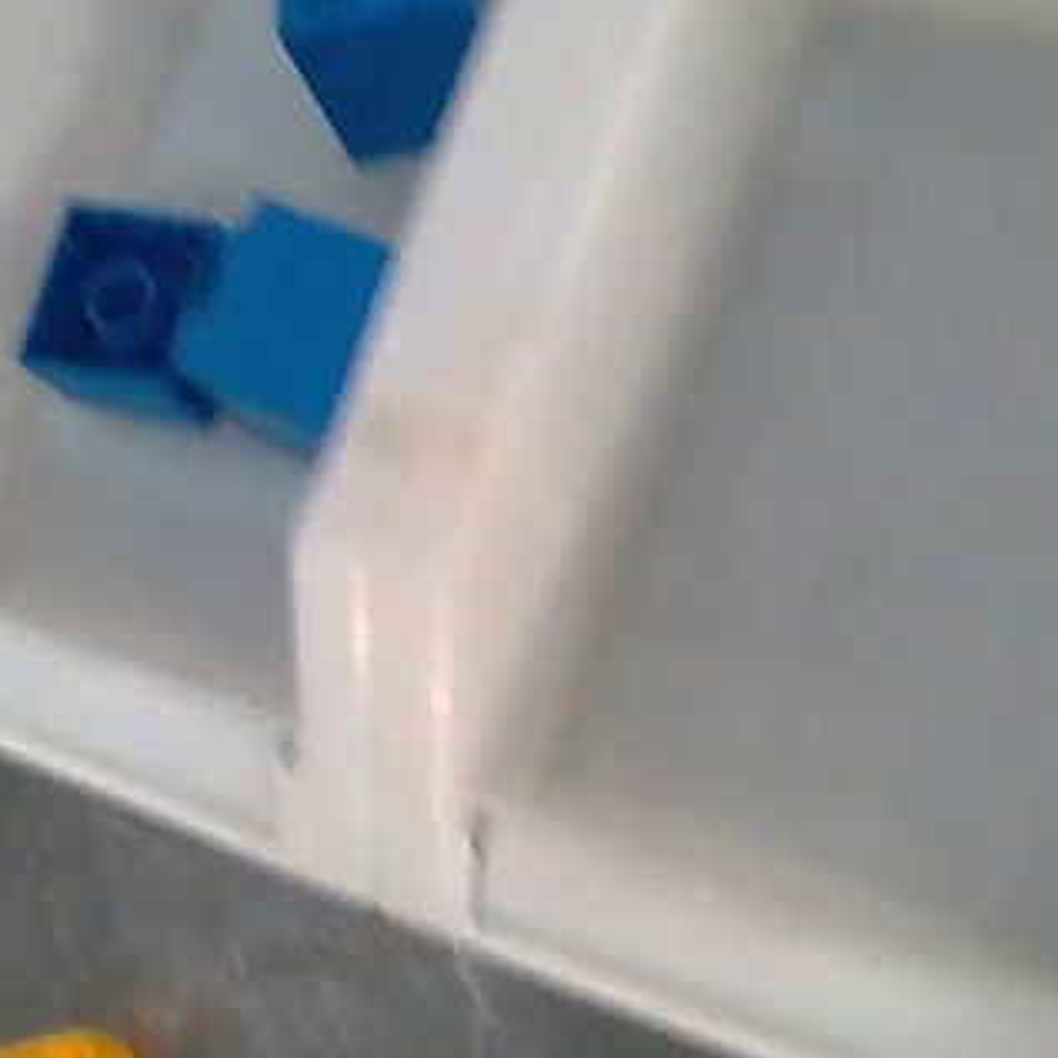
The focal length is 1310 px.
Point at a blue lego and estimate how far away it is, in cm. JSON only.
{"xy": [272, 338], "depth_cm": 20.7}
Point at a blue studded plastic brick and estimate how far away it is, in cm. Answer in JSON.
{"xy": [121, 278], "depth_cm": 23.2}
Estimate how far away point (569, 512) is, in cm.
17.8
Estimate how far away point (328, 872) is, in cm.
19.1
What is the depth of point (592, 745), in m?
0.215
